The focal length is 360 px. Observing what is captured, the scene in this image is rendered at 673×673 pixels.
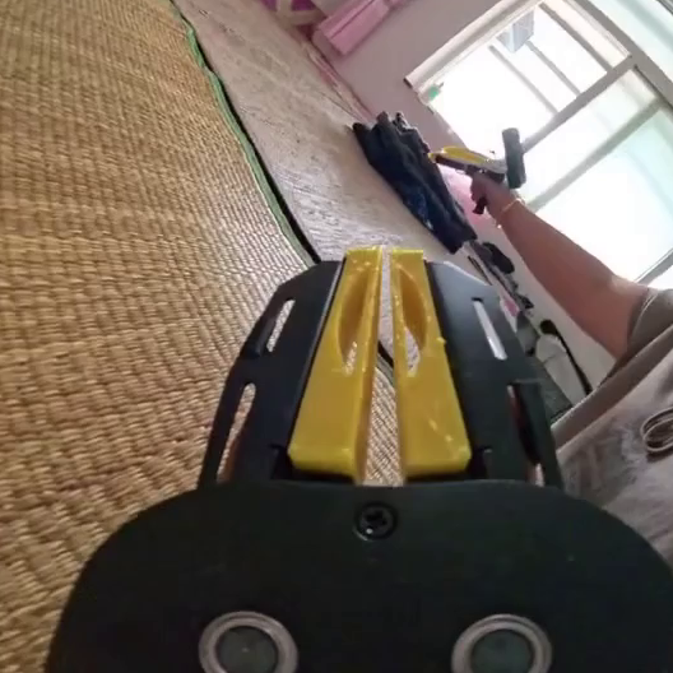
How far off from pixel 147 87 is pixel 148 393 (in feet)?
0.844

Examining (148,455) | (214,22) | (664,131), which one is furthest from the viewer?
(664,131)

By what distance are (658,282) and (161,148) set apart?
2.206 meters

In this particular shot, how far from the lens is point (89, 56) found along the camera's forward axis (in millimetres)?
187

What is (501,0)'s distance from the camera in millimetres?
1226

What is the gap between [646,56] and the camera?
1.039m

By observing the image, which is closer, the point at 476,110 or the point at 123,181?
the point at 123,181

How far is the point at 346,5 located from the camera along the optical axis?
147.4 cm

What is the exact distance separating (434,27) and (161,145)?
2.083 m

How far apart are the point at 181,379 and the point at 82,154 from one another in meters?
0.139

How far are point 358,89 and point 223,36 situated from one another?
5.099ft

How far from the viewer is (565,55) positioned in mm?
1299

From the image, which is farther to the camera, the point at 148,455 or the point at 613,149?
the point at 613,149

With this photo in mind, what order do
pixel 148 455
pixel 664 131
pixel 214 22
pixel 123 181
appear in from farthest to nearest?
pixel 664 131 > pixel 214 22 > pixel 123 181 > pixel 148 455

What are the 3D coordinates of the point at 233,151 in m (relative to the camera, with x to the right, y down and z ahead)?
(-0.105, -0.173, 0.310)

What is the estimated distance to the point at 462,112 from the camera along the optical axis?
164.2 cm

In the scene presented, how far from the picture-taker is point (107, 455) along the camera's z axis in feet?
0.395

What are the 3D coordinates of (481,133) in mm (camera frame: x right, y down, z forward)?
(788, -1091, 1633)

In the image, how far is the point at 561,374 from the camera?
4.759 feet

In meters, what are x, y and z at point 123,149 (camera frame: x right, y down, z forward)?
(-0.144, -0.110, 0.191)

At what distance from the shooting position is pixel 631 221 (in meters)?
1.407

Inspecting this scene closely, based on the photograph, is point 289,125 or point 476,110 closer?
point 289,125

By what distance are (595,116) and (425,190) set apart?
1469 millimetres
